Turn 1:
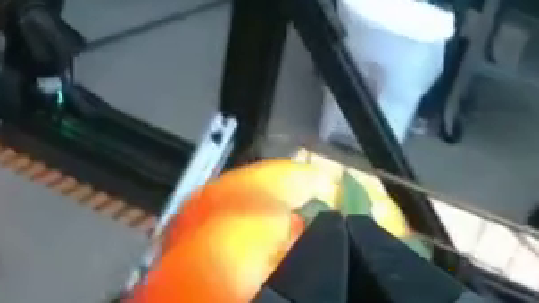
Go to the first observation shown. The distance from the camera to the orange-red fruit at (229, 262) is 0.11 m.
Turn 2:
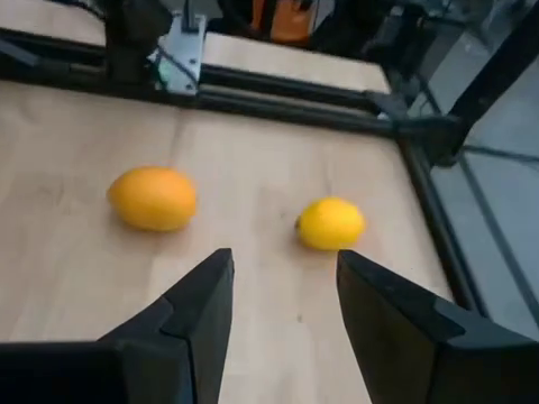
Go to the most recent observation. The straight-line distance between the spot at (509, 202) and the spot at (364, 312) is 2.20 m.
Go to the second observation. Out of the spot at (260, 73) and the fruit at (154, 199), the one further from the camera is the spot at (260, 73).
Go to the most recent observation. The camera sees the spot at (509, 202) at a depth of 1.92 m.
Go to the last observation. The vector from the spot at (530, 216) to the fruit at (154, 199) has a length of 2.14 m.
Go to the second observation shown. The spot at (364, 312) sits 0.09 m from the camera.
